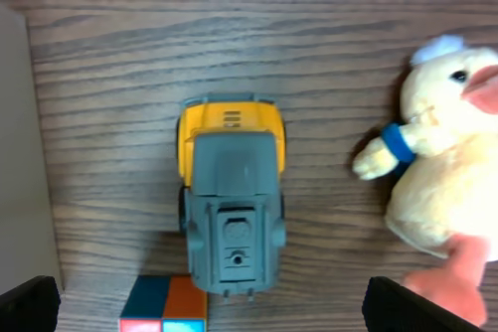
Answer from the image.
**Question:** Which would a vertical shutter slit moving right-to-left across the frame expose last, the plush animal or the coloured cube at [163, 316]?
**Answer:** the coloured cube

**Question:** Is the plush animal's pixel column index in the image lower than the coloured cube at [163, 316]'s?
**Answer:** no

